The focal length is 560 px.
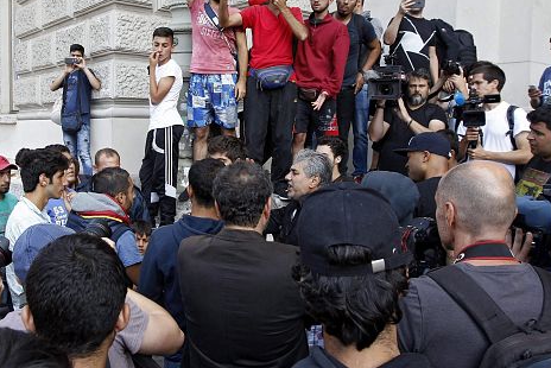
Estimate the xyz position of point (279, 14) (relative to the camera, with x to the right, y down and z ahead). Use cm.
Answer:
(3, -154, 510)

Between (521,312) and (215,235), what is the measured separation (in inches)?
45.3

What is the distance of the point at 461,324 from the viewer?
1.63m

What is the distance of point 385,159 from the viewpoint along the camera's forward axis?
17.6ft

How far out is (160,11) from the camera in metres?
6.99

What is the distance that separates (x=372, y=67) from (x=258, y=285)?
13.5ft

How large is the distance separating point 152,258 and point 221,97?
9.22 feet

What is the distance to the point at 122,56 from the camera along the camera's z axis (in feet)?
21.8

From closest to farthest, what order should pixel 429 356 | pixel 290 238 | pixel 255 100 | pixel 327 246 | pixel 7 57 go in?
1. pixel 327 246
2. pixel 429 356
3. pixel 290 238
4. pixel 255 100
5. pixel 7 57

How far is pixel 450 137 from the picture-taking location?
181 inches

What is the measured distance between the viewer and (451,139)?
4677 millimetres

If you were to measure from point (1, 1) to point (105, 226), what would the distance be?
10.7 m

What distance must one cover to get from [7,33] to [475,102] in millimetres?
10483

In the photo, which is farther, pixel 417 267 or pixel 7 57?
pixel 7 57

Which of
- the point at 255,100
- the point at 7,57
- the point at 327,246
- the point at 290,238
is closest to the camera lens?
the point at 327,246

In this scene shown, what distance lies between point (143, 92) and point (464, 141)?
12.7ft

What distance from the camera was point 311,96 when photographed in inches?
204

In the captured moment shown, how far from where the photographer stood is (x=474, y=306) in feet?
5.32

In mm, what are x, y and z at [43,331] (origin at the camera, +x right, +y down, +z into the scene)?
(-618, 395, 1428)

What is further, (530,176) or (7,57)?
(7,57)

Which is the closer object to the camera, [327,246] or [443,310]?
[327,246]

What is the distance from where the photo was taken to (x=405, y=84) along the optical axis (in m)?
5.42

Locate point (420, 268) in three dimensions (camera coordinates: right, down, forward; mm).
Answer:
(680, 402, 2779)
